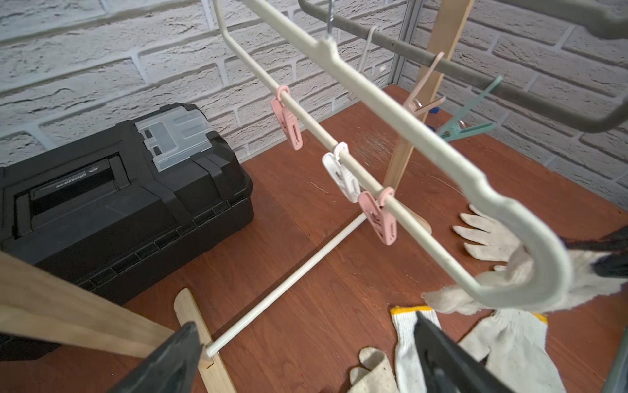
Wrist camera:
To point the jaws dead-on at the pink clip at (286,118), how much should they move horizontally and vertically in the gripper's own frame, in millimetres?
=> In the gripper's frame, pointing the fingers straight at the pink clip at (286,118) calls for a shift of 20 millimetres to the left and 62 millimetres up.
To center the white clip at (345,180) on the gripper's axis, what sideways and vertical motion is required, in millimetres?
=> It's 28 millimetres to the right and 25 millimetres up in the gripper's frame.
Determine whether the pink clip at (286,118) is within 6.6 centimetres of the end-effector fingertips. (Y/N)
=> N.
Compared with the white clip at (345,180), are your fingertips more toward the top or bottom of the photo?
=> The fingertips are nearer the bottom of the photo than the white clip at (345,180).
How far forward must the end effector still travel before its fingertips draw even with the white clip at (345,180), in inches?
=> 3.8 inches from the fingertips.
